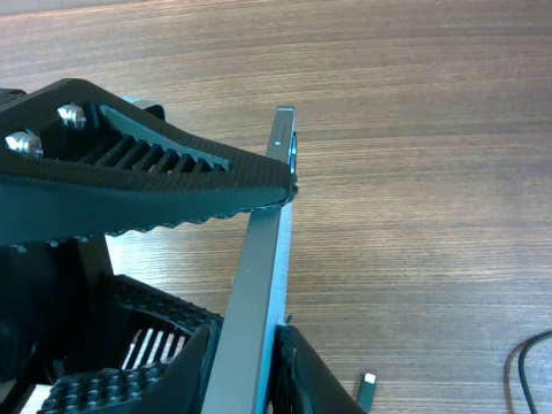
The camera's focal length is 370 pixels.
Of the spot at (6, 27) and the spot at (436, 235), which one is farther from the camera?
spot at (6, 27)
Say the depth of the spot at (230, 269). (Unit: cm) A rough figure will do.
36
Need to know the nearer one: the spot at (21, 165) or the spot at (326, 353).
spot at (21, 165)
farther from camera: the spot at (314, 221) or the spot at (220, 62)?
spot at (220, 62)
